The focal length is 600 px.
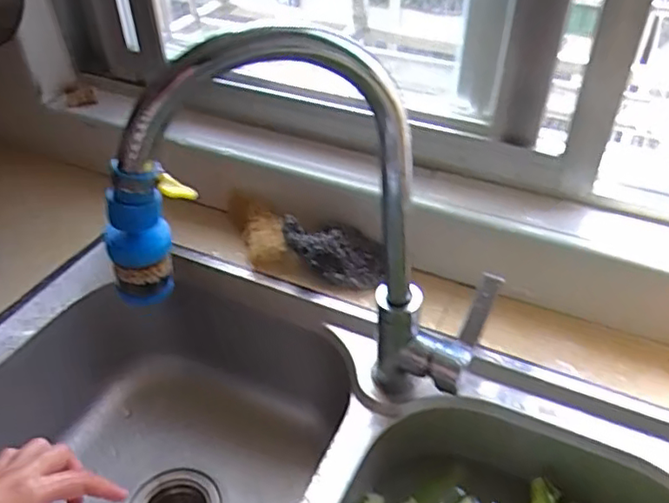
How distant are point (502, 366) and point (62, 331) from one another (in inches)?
19.74

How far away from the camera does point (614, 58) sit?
1.762ft

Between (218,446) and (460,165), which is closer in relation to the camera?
(460,165)

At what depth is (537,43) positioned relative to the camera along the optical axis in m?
0.564

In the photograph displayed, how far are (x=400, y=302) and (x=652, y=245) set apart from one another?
286mm

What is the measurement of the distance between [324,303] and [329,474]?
19.9 cm

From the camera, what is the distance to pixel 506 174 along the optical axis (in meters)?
0.649

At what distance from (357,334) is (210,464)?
0.894ft

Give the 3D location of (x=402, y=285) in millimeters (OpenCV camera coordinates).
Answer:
(60, 30, 527)

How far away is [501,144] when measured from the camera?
2.108 ft

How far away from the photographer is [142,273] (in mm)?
418

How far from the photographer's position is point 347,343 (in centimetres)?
63.7

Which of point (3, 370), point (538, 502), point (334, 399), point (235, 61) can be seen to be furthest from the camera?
point (334, 399)

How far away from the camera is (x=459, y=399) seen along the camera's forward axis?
585mm

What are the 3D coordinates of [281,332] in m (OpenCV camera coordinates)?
(-0.065, 0.099, 0.731)

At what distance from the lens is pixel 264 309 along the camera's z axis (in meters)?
0.721

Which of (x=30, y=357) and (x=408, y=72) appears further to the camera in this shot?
(x=408, y=72)

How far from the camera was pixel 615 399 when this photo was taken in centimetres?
57.6

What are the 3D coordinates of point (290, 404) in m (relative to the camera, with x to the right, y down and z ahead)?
(-0.056, 0.194, 0.765)

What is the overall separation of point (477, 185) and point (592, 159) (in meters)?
0.118

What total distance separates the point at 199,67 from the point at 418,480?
1.565 feet

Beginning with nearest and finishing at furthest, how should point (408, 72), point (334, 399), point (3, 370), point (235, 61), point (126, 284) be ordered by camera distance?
1. point (235, 61)
2. point (126, 284)
3. point (3, 370)
4. point (334, 399)
5. point (408, 72)

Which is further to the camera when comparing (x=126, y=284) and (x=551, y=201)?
(x=551, y=201)
